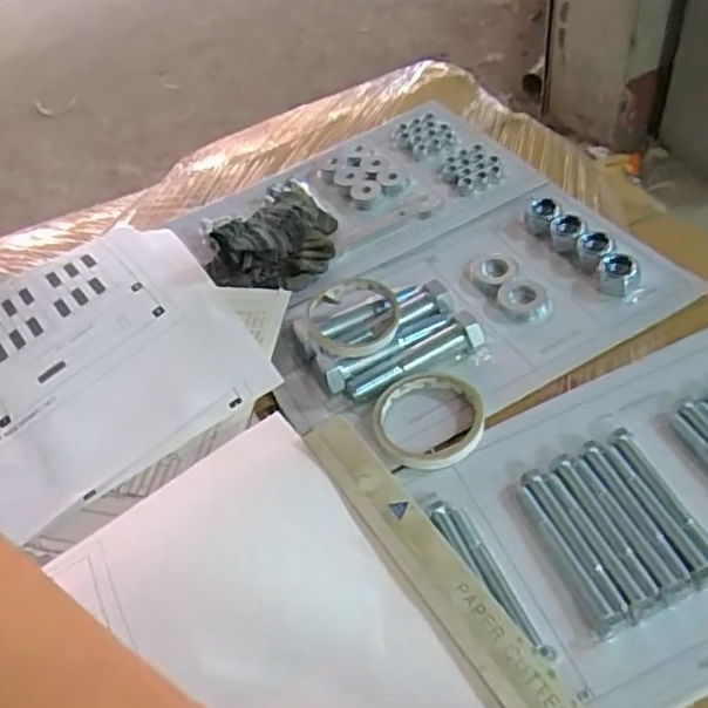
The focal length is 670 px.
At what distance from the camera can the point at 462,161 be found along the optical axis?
2.517ft

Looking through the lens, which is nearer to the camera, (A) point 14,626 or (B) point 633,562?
(A) point 14,626

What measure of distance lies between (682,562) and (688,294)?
26.4 cm

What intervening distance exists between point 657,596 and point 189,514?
1.039 feet

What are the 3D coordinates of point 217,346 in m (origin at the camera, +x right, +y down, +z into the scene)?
(-0.125, -0.007, 0.614)

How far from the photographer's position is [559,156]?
814 millimetres

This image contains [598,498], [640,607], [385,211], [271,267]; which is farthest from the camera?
[385,211]

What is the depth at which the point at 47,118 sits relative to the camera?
99.05 inches

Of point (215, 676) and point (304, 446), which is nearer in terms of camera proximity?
point (215, 676)

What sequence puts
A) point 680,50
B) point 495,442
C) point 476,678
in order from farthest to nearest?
point 680,50 > point 495,442 > point 476,678

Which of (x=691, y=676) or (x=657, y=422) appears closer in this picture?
(x=691, y=676)

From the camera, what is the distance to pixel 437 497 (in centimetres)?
50.7

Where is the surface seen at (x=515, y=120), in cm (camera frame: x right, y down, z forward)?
(20.0, -29.1, 83.6)

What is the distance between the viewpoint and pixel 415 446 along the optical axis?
0.539 m

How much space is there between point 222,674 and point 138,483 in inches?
7.72

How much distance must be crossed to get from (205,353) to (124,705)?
35.8 cm

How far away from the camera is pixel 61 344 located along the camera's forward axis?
64.2cm

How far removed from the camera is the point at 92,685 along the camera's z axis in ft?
0.929

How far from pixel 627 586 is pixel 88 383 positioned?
0.470m

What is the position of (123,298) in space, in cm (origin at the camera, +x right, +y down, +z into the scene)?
(-22.8, -5.5, 66.6)

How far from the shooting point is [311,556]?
443 mm

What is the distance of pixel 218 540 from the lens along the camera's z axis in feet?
1.529

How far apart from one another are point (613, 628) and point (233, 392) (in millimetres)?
340
